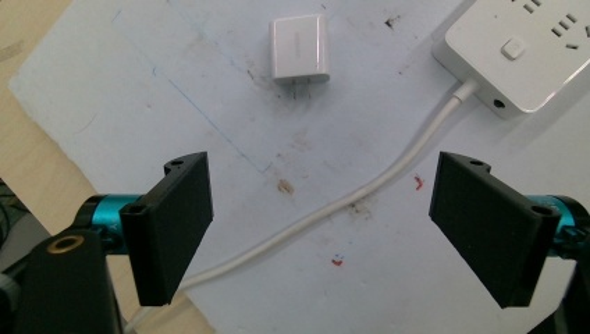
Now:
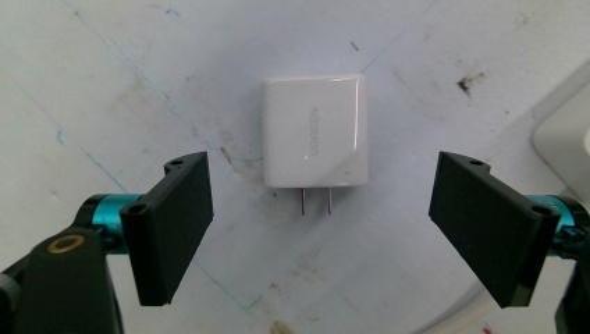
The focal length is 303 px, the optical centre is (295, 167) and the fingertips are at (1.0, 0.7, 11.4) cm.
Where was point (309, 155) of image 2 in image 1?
[295, 58]
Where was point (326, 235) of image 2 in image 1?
[311, 120]
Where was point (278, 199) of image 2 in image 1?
[281, 99]
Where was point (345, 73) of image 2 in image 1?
[312, 14]
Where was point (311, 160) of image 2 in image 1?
[296, 61]
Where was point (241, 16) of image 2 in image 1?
out of view
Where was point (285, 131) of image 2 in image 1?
[282, 47]
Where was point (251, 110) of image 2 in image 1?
[265, 47]
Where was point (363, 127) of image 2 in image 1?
[323, 41]
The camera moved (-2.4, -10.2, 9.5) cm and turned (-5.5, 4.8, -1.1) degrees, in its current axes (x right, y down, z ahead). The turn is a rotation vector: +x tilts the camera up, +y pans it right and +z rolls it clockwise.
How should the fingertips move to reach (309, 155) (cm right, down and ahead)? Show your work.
Same point in image 1: (295, 58)
Lens distortion: small
Without the rotation = (295, 58) rotated by (5.5, -4.8, 1.1) degrees = (271, 23)
Parallax in y = 23 - 155 = -132 px
Pixels from centre = 23 - 167 = -144 px
Depth = (focal length · move down - pixels from centre · move ahead) / parallax = (303 · (-10.2) - (-144) · 9.5) / (-132) = (-3090.6 - (-1368)) / (-132) = -1722.6 / (-132) = 13.0 cm
Right of the camera = (x - centre x) · depth / focal length = (309 - 295) · 13.0 / 303 = 0.6 cm
Down from the camera = (y - centre y) · depth / focal length = (155 - 167) · 13.0 / 303 = -0.5 cm
From the fingertips = (right, down, depth) - fingertips = (0.6, -0.5, 13.0) - (1.0, 0.7, 11.4) = (-0.4, -1.2, 1.6) cm
Between the fingers? no
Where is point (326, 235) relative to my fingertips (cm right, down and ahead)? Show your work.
Same point in image 1: (311, 120)
Lens distortion: small
Without the rotation = (311, 120) rotated by (5.5, -4.8, 1.1) degrees = (287, 90)
Parallax in y = 90 - 235 = -145 px
Pixels from centre = 90 - 167 = -77 px
Depth = (focal length · move down - pixels from centre · move ahead) / parallax = (303 · (-10.2) - (-77) · 9.5) / (-145) = (-3090.6 - (-731.5)) / (-145) = -2359.1 / (-145) = 16.3 cm
Right of the camera = (x - centre x) · depth / focal length = (326 - 295) · 16.3 / 303 = 1.7 cm
Down from the camera = (y - centre y) · depth / focal length = (235 - 167) · 16.3 / 303 = 3.7 cm
From the fingertips = (right, down, depth) - fingertips = (1.7, 3.7, 16.3) - (1.0, 0.7, 11.4) = (0.7, 3.0, 4.9) cm
Between the fingers? no
